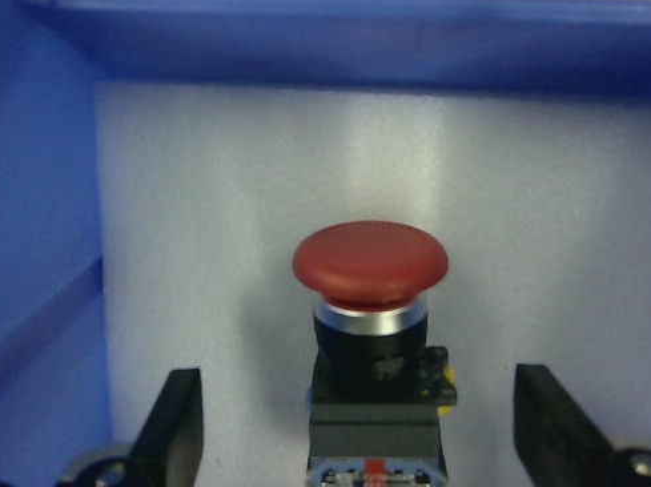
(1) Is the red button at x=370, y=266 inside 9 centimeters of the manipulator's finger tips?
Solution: yes
